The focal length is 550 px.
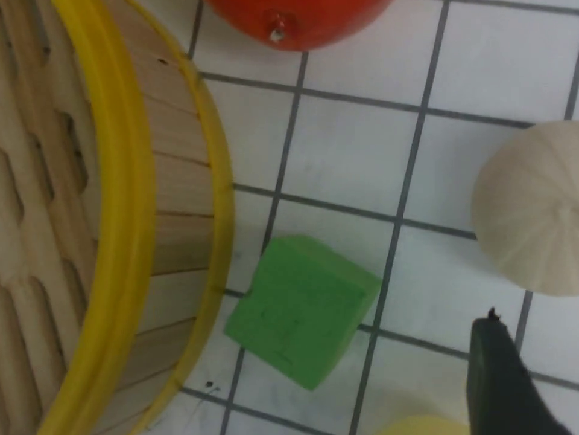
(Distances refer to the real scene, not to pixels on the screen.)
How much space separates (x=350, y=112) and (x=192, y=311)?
0.092 m

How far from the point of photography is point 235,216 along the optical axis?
0.214m

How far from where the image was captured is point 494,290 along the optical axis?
180 millimetres

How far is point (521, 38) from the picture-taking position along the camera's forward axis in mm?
184

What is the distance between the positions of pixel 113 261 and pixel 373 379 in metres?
0.098

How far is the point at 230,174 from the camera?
21.4 centimetres

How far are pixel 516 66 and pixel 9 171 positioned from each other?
189 mm

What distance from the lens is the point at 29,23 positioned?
21.8 cm

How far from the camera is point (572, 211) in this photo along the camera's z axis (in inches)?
5.46

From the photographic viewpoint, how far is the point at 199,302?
0.198 metres

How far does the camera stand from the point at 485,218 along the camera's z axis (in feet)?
0.514

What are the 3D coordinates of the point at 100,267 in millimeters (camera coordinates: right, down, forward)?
(-51, 14, 153)

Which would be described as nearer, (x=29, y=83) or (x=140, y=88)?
(x=140, y=88)

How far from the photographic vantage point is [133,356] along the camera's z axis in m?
0.168

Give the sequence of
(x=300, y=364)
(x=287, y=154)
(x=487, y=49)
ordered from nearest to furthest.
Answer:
(x=300, y=364)
(x=487, y=49)
(x=287, y=154)

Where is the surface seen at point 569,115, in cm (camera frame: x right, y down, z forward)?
(9.3, -3.4, 17.7)

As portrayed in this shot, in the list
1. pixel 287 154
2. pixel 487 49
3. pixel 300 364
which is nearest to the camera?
pixel 300 364

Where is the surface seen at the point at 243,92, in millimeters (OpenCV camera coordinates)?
(-18, -49, 217)

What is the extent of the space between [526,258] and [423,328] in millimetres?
52

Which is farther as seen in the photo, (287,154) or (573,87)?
(287,154)

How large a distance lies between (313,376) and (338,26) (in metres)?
0.106

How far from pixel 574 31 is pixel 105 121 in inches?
5.97

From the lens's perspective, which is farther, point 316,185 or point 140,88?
point 316,185
